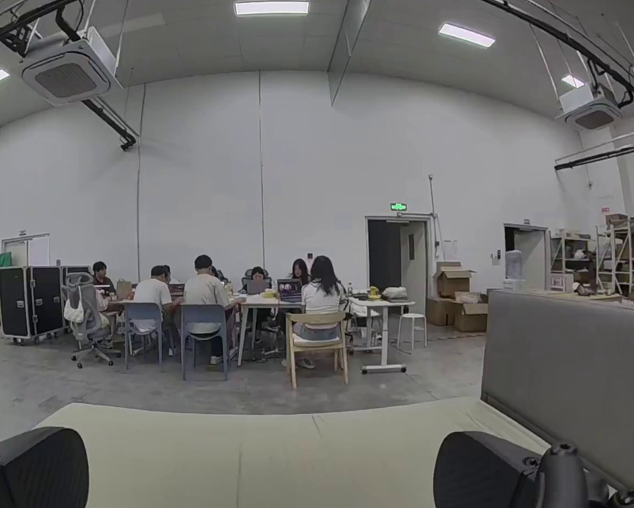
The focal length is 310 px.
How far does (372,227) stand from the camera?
275.01 inches

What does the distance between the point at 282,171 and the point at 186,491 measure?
584.0 cm

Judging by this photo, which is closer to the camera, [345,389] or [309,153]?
[345,389]

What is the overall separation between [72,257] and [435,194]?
26.166ft

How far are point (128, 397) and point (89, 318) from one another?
4.270 ft

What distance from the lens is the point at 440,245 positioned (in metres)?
6.479

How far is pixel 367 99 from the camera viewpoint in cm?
636.6

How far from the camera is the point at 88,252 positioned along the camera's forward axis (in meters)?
5.252

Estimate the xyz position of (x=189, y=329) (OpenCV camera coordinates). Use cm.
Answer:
(-126.5, 75.0, 284.4)

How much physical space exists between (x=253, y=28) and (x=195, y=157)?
278.9 centimetres

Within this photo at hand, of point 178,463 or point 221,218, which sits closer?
point 178,463

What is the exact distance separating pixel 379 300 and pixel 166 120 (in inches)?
218.91

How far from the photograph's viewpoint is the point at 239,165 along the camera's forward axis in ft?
19.222

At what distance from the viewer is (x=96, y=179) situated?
17.500ft

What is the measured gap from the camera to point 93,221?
529.4 centimetres

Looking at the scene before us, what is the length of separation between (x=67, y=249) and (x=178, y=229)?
2.680 meters

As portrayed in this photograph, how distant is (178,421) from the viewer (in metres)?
1.048

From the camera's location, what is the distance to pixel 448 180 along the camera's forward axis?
6597 millimetres

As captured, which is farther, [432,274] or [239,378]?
[432,274]

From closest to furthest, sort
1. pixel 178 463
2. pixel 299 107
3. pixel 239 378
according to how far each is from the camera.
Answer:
pixel 178 463
pixel 239 378
pixel 299 107

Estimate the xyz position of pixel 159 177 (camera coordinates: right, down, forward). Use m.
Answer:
(-3.102, -1.615, 5.581)

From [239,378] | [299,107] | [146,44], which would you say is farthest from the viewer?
[299,107]

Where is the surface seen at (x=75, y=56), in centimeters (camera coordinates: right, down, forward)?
(-220.2, -202.9, 198.7)
